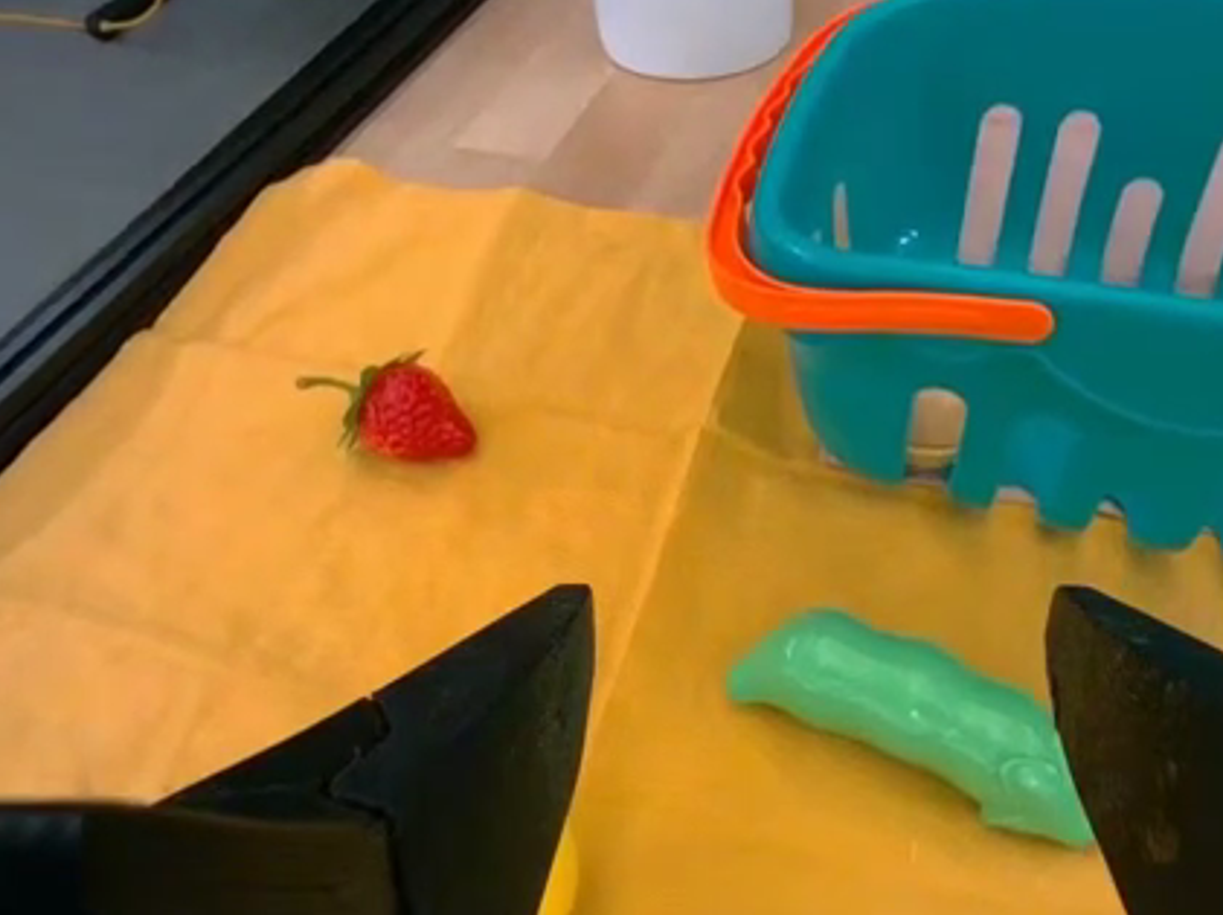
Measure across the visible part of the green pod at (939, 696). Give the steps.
Physical size ≈ 2.7 cm
Edge pixels: (907, 763), (958, 658)
Size in pixels = sqrt((958 - 907)^2 + (763 - 658)^2) = 117 px
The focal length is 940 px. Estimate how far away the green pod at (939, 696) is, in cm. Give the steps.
Depth = focal length * physical size / size in pixels = 940 * 2.7 / 117 = 21.7 cm
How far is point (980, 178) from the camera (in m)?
0.329
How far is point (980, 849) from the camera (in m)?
0.212
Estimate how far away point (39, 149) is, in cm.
194.4
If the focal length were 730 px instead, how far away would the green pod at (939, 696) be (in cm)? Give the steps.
Depth = focal length * physical size / size in pixels = 730 * 2.7 / 117 = 16.8 cm
